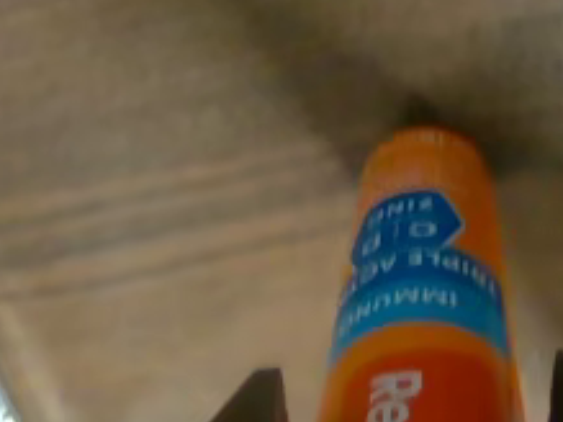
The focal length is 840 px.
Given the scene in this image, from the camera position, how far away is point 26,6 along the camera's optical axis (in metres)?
0.181

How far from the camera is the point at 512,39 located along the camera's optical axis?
164 mm

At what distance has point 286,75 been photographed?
17.8 cm

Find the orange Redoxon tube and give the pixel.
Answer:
(415, 289)

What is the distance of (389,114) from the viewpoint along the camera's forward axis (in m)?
0.178

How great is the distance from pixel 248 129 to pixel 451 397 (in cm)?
10.2

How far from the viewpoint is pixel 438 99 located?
0.174 metres

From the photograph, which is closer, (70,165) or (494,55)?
(494,55)

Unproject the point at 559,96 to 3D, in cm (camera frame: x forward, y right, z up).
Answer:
(16.8, 5.8, 2.4)

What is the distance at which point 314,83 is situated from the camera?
17.8 centimetres

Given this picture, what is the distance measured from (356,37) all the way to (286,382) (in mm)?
94

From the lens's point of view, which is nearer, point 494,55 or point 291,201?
point 494,55

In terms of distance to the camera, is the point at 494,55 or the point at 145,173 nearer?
the point at 494,55

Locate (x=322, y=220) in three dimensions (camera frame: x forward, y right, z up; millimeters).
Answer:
(194, 10, -2)

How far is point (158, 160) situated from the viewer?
19.4 cm

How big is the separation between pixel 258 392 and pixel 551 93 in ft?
0.352

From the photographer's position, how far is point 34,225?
21.0 centimetres
